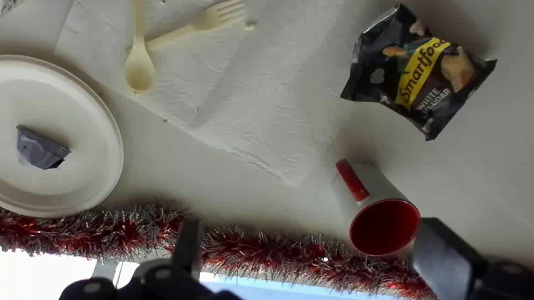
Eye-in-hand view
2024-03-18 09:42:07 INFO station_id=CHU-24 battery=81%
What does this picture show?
It shows a white table with a snack bag, a mug, a plate, a spoon and a fork, with tinsel along the edge and a robot gripper in view.

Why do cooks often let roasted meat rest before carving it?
Resting helps the meat hold on to its juices when it is cut.

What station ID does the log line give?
The station ID in the log line is CHU-24.

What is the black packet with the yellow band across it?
It is a bag of Smartfood white cheddar popcorn.

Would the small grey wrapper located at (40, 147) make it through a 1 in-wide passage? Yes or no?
No

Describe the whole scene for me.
A white table is seen from above, with a plate holding a crumpled grey wrapper, a pale spoon and fork on a paper towel, a black snack bag and a white mug with a red inside. A strip of red and silver tinsel runs along the table's edge. Dark gripper parts show at the bottom of the picture.

